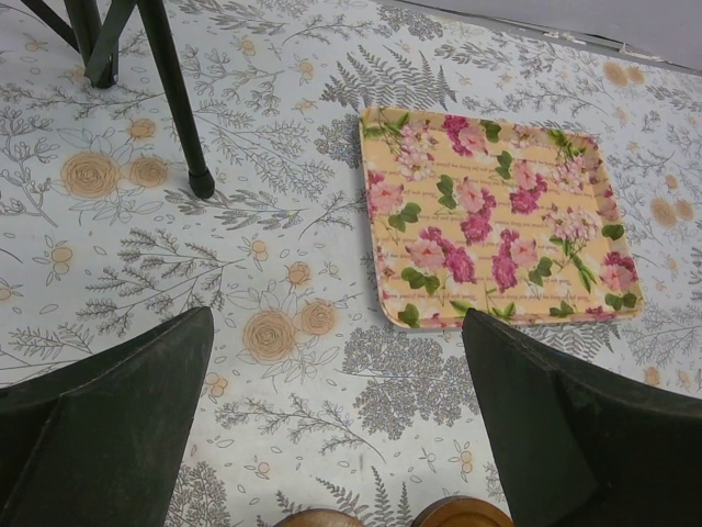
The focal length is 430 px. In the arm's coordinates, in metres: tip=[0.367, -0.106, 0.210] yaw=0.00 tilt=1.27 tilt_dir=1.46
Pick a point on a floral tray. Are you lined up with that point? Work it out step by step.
Floral tray: at (496, 220)
Where the gripper would land if it went straight down: (257, 380)
Error right in the image ≈ 0.221 m
Error up in the image ≈ 0.161 m
Image right, in the arm's axes = (cos(yaw), sin(yaw)) = (cos(0.00), sin(0.00)) = (1.000, 0.000)
Image up, in the arm's axes = (-sin(yaw), cos(yaw)) = (0.000, 1.000)
Move = error right × image right + error up × image up = 0.221 × (1.000, 0.000) + 0.161 × (0.000, 1.000) = (0.221, 0.161) m
Goal = tip + move = (0.367, -0.106) + (0.221, 0.161) = (0.588, 0.055) m
Distance to move = √(0.221² + 0.161²) = 0.273 m
Lined up (within 0.02 m)? 0.273 ≥ 0.02, so no
